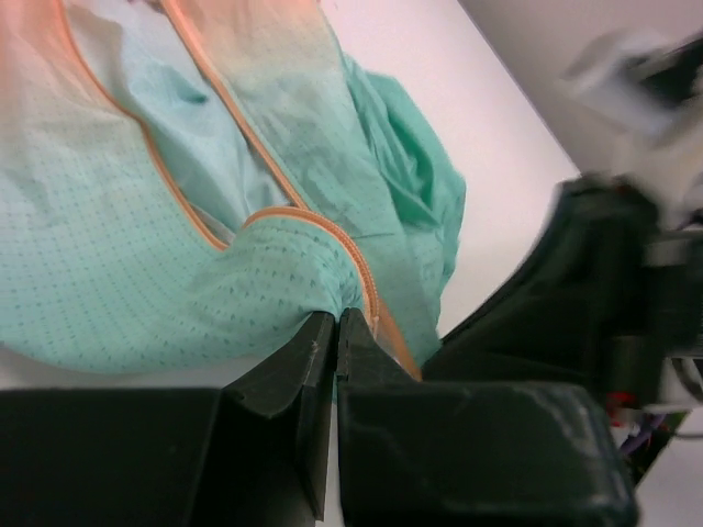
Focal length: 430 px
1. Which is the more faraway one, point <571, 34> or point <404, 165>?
point <571, 34>
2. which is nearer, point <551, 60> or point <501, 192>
point <501, 192>
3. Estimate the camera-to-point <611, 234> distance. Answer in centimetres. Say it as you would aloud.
sixteen centimetres
